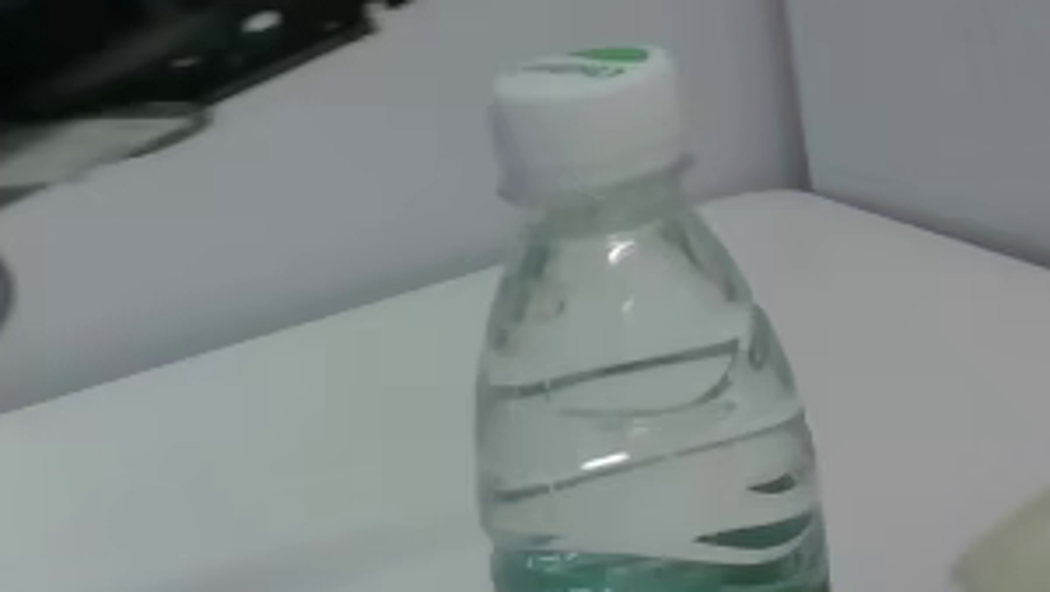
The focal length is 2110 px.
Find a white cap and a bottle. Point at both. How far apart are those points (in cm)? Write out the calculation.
White cap: at (586, 120), depth: about 34.1 cm
Bottle: at (645, 453), depth: about 35.4 cm
Difference in the image plane: about 5.5 cm
Depth difference = 35.4 - 34.1 = 1.3 cm
Distance = sqrt(difference in the image plane^2 + depth difference^2) = sqrt(5.5^2 + 1.3^2) = 5.7 cm
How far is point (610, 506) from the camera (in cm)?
35.8
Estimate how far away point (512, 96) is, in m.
0.35
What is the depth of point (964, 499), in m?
0.58
